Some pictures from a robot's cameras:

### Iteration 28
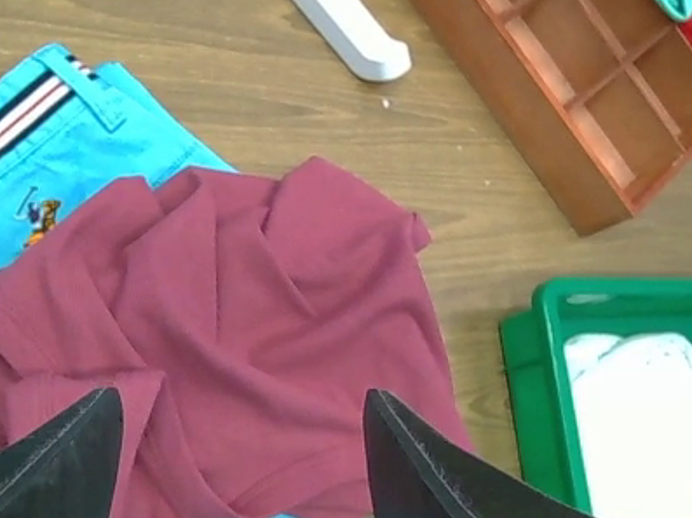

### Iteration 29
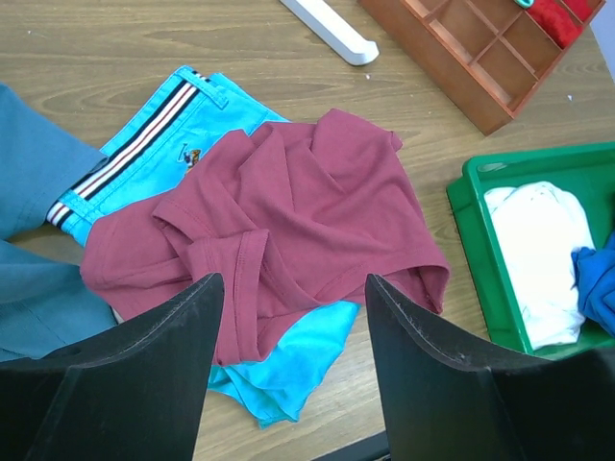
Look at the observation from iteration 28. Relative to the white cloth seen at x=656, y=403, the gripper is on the left.
